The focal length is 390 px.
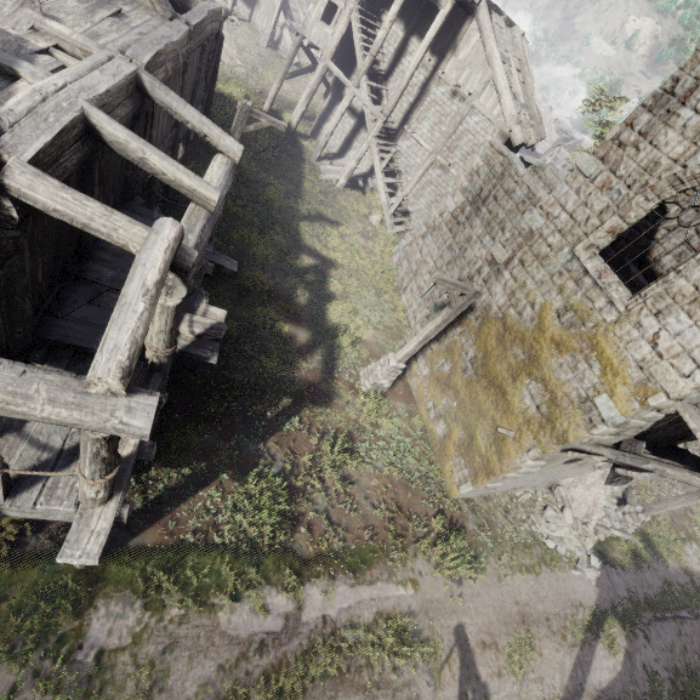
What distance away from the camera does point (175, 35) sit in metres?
9.77

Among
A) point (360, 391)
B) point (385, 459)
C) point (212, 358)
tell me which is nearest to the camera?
point (212, 358)

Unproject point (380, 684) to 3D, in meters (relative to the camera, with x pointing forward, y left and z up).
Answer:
(8.38, -0.63, -7.04)

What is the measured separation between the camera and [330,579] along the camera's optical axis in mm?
9138

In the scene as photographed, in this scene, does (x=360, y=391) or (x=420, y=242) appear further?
(x=420, y=242)

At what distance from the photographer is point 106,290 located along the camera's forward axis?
304 inches

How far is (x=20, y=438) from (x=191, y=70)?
1240 cm

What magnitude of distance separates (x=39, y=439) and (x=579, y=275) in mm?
11604

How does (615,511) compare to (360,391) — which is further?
(615,511)

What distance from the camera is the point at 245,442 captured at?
404 inches

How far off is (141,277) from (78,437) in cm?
311

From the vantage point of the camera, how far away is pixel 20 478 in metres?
5.44

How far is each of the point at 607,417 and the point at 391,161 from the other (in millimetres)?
18426

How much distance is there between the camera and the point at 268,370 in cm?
1206

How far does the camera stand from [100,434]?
4.59 metres

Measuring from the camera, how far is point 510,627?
10.5 metres

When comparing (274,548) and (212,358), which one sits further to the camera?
(274,548)

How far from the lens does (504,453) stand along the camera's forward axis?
10892 millimetres

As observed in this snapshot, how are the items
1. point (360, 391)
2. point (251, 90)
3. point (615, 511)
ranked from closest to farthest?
point (360, 391) < point (615, 511) < point (251, 90)

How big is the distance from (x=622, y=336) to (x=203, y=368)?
10571mm

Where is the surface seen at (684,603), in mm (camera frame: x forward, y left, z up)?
(13969, -11566, -8763)

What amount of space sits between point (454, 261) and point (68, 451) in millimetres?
13526

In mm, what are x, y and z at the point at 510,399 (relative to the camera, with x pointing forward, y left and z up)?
(10943, -4435, -1375)
